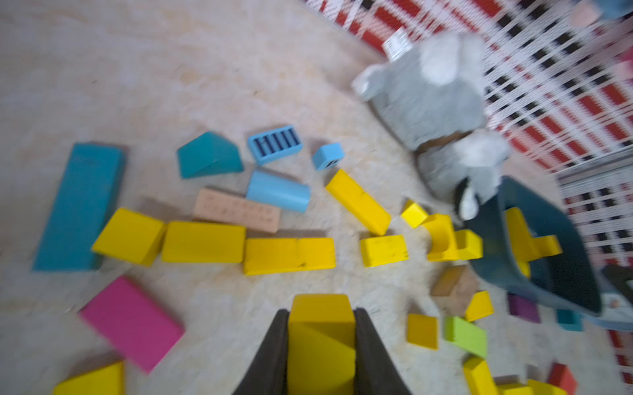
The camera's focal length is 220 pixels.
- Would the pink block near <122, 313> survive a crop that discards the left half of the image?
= no
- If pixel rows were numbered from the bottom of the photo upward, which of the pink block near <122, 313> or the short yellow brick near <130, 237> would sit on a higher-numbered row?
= the short yellow brick
